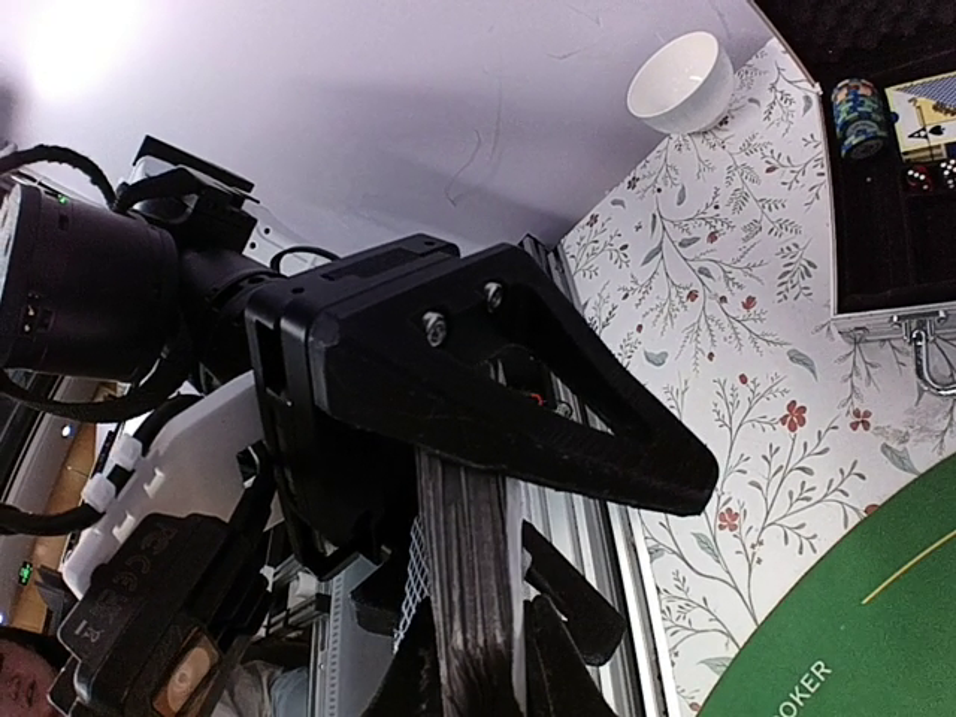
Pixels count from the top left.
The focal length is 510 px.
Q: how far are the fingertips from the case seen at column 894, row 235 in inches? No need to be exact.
12

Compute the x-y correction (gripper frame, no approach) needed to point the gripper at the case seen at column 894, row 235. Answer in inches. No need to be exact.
right by 10, up by 2

